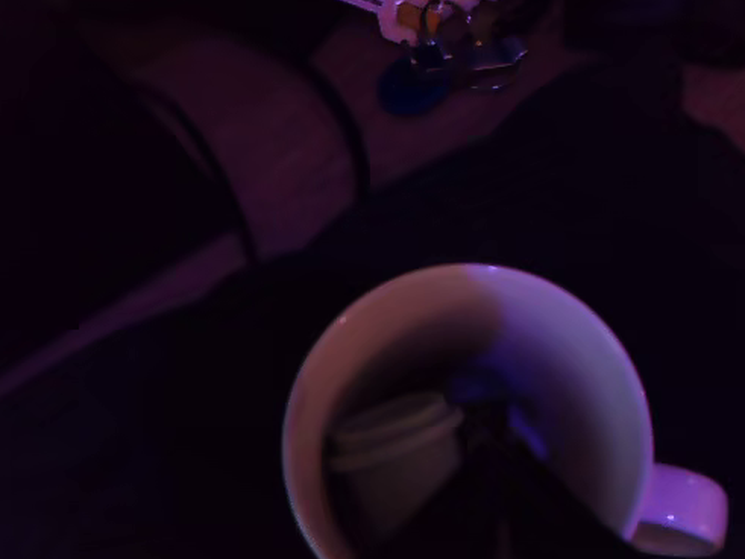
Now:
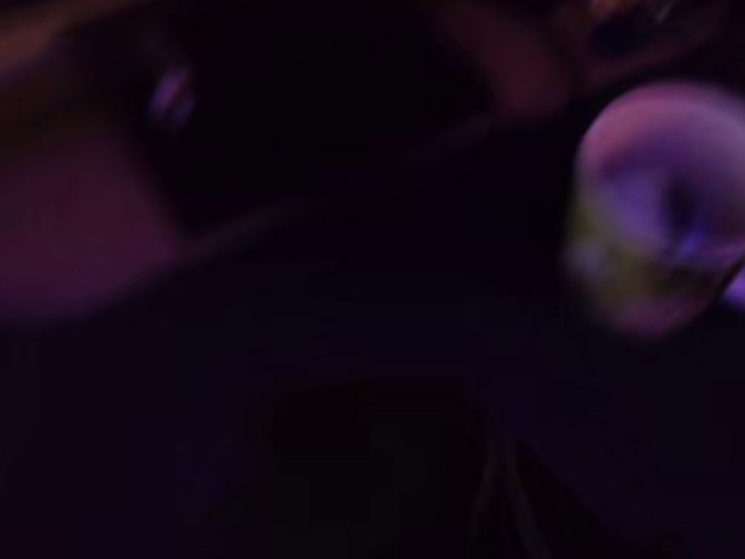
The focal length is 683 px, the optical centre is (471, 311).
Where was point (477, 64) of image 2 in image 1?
[194, 176]
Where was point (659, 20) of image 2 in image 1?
[456, 74]
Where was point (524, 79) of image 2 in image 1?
[268, 191]
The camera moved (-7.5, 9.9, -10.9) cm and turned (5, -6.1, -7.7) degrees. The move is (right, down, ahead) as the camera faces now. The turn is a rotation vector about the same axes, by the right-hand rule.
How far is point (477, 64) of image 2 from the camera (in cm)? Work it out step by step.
Same point in image 1: (194, 176)
Lens distortion: small
With the camera's turn undone = (194, 176) rotated by (-5, 6.1, 7.7) degrees = (294, 211)
Disparity in x = 294 - 477 = -183 px
Pixels from centre = 294 - 471 = -177 px
Depth = (focal length · move right - pixels from centre · move ahead) / disparity = (683 · (-7.5) - (-177) · (-10.9)) / (-183) = (-5122.5 - 1929.3) / (-183) = -7051.8 / (-183) = 38.5 cm
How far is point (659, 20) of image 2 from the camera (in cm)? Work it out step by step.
Same point in image 1: (456, 74)
Lens distortion: small
With the camera's turn undone = (456, 74) rotated by (-5, 6.1, 7.7) degrees = (556, 143)
Disparity in y = 143 - 20 = 123 px
Pixels from centre = 143 - 311 = -168 px
Depth = (focal length · move down - pixels from centre · move ahead) / disparity = (683 · 9.9 - (-168) · (-10.9)) / 123 = (6761.7 - 1831.2) / 123 = 4930.5 / 123 = 40.1 cm
